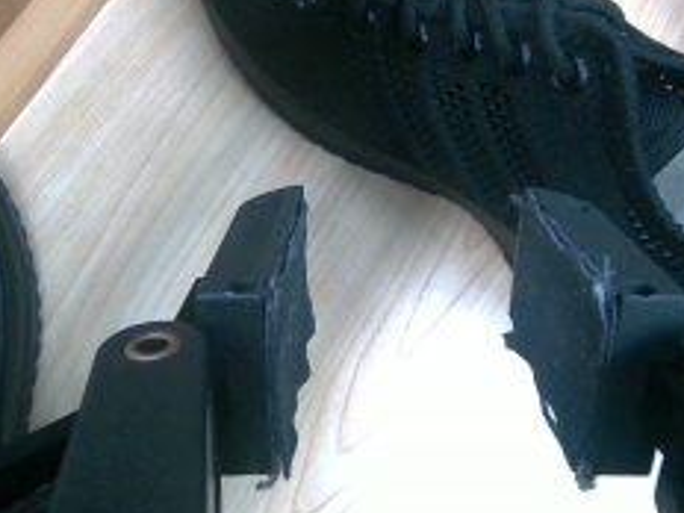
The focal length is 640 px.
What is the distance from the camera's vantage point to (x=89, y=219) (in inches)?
9.87

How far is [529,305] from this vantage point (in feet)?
0.330

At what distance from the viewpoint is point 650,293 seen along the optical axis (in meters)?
0.077

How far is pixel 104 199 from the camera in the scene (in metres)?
0.252

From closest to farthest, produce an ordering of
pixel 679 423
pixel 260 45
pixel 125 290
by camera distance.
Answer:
pixel 679 423 < pixel 260 45 < pixel 125 290

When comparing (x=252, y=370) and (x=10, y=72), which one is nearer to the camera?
(x=252, y=370)

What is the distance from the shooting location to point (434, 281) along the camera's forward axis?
247 millimetres

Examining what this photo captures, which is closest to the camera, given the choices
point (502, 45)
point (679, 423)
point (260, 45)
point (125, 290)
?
point (679, 423)

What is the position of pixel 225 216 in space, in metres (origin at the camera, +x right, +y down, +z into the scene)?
(-0.045, -0.016, 0.251)

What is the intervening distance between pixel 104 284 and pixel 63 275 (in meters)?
0.016

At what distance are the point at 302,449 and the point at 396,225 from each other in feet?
0.297

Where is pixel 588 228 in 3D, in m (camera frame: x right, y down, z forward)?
(0.036, -0.004, 0.092)

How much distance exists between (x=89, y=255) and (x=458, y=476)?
0.161 meters

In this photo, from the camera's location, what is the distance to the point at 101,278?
0.810 feet

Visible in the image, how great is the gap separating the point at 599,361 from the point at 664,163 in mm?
111

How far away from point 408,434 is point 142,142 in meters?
0.153

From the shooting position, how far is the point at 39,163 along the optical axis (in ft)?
0.834

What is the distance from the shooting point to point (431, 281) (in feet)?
0.809

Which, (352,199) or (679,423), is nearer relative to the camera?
(679,423)

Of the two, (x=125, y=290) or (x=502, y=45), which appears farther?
(x=125, y=290)

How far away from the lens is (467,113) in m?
0.179

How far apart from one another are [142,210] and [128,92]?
0.050 metres

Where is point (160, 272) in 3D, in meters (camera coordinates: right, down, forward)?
(-0.069, 0.006, 0.247)
